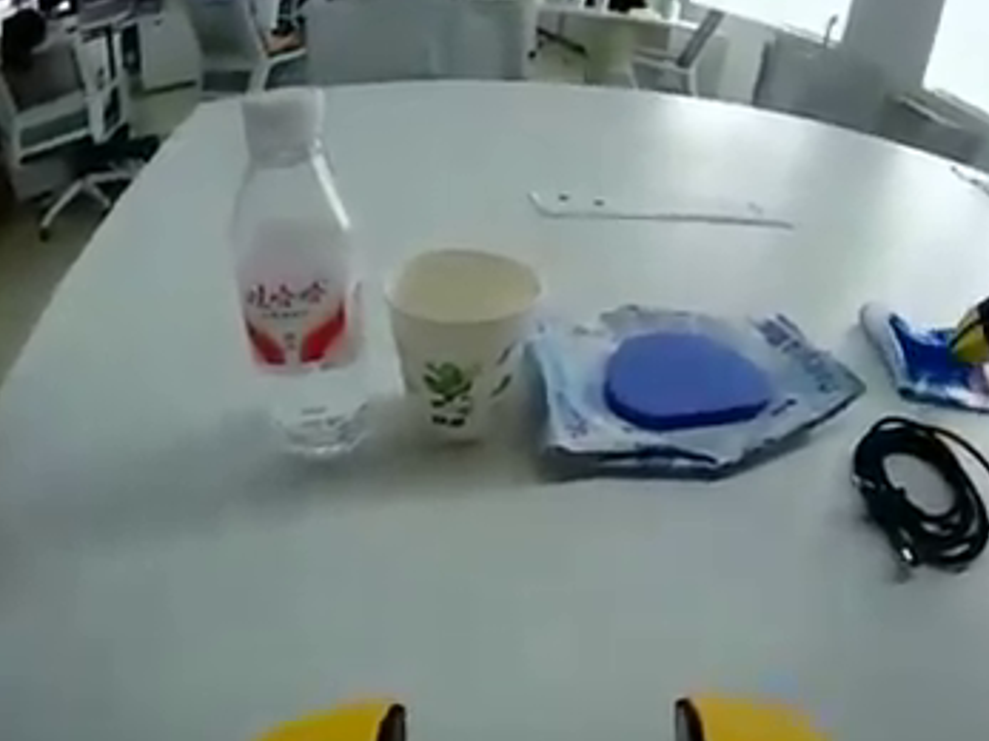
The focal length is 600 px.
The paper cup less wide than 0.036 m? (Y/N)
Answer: N
